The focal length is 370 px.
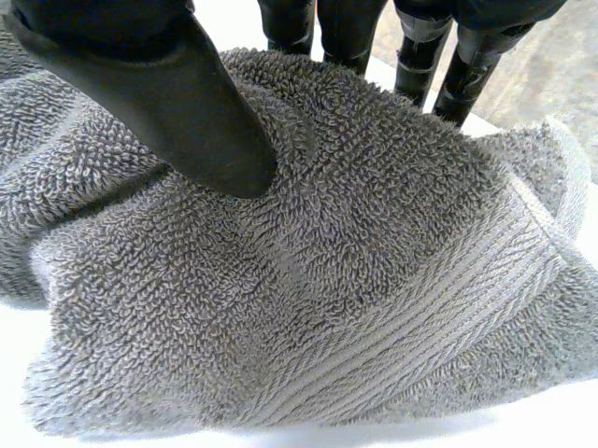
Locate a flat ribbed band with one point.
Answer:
(439,318)

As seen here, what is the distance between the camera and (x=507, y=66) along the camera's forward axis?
612mm

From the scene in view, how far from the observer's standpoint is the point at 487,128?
24.70 inches

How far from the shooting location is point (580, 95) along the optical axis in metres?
0.550

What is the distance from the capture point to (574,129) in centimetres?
56.5

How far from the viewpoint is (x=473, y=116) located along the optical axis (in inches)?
25.77

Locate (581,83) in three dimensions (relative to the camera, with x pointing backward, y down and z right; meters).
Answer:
(-0.546, -0.206, 0.428)

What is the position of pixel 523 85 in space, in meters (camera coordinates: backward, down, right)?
(-0.601, -0.224, 0.376)

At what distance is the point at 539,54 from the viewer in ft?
1.888

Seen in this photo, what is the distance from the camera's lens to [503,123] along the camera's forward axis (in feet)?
2.092

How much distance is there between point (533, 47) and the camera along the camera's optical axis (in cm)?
57.8

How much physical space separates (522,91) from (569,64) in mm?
69
